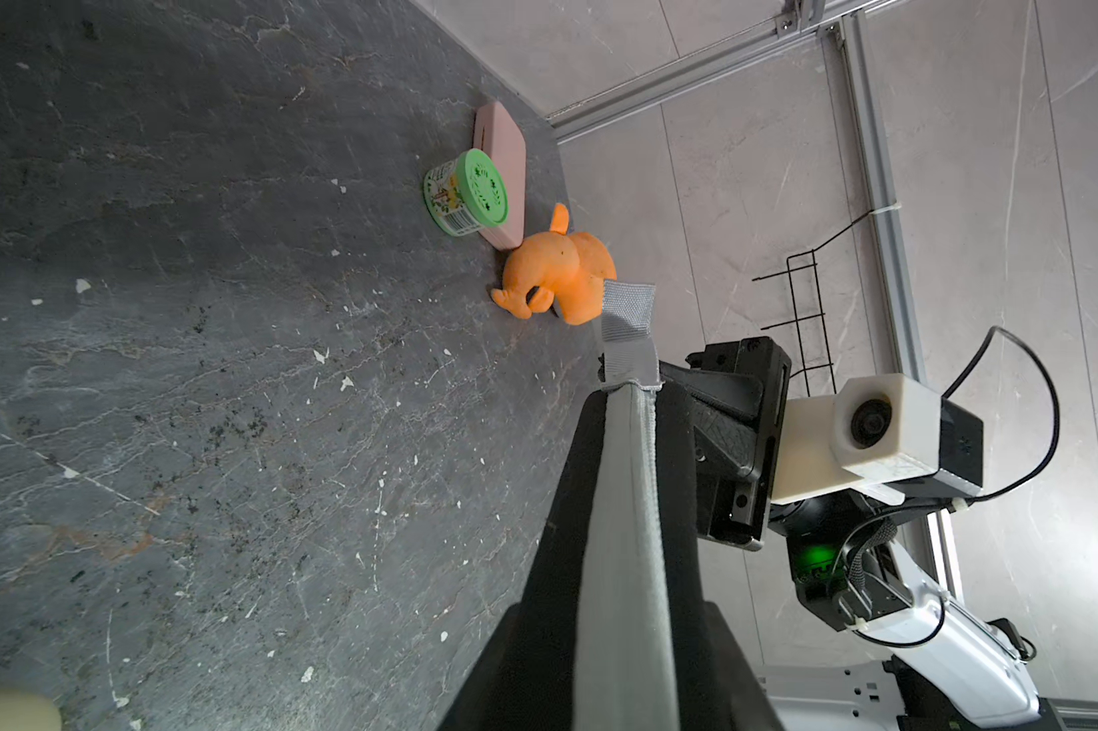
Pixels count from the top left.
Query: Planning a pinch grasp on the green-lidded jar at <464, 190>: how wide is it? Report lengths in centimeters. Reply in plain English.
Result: The estimated width of the green-lidded jar at <464, 190> is 8.0 cm.
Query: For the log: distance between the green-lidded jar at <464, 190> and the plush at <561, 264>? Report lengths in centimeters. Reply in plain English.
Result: The Euclidean distance from the green-lidded jar at <464, 190> to the plush at <561, 264> measures 16.8 cm.
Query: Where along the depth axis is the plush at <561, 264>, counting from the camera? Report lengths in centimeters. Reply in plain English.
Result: From where the picture was taken, the plush at <561, 264> is about 55.9 cm away.
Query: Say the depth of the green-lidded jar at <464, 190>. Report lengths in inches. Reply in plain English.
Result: From where the picture was taken, the green-lidded jar at <464, 190> is about 16.2 in away.
